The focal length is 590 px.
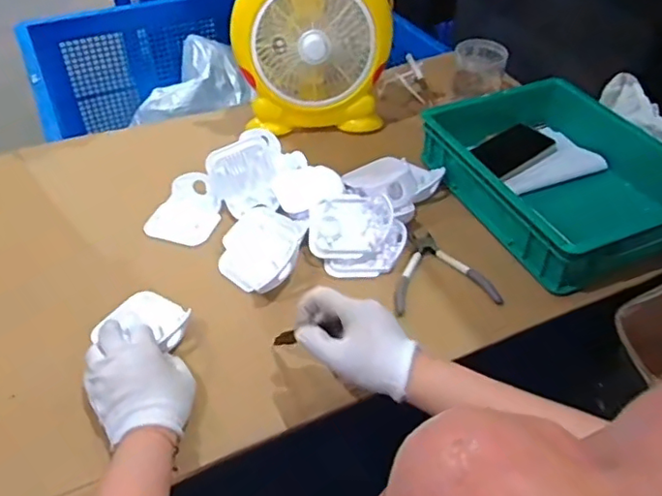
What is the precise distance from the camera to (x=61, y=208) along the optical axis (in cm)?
79.0

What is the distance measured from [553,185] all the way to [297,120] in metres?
0.41

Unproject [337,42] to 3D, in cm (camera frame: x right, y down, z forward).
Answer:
(1.0, -31.3, 89.5)

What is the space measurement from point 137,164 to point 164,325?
317mm

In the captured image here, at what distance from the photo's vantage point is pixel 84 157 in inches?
35.08

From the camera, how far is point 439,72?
3.306 ft

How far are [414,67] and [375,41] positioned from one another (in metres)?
0.20

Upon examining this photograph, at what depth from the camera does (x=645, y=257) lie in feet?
2.29

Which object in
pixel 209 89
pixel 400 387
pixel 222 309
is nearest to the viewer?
pixel 400 387

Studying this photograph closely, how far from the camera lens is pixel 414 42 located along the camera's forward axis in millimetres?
1227

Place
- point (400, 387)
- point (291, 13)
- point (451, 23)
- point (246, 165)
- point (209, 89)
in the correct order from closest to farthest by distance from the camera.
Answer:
point (400, 387) < point (246, 165) < point (291, 13) < point (209, 89) < point (451, 23)

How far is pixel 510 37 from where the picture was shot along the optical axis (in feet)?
4.20

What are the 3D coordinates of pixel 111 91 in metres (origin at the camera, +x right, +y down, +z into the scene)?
(-0.539, -0.384, 1.446)

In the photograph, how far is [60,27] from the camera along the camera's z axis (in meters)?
1.31

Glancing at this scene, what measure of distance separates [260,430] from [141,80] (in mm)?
1162

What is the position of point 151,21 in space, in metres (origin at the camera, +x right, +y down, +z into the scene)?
(-0.428, -0.539, 1.403)

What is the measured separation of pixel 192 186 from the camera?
2.692ft

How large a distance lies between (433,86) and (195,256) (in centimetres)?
54.7

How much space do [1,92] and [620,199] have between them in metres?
1.75

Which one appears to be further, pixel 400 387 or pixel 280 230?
pixel 280 230

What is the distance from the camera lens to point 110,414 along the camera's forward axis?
55.0 cm

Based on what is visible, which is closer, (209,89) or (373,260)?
(373,260)

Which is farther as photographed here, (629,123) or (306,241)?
(629,123)
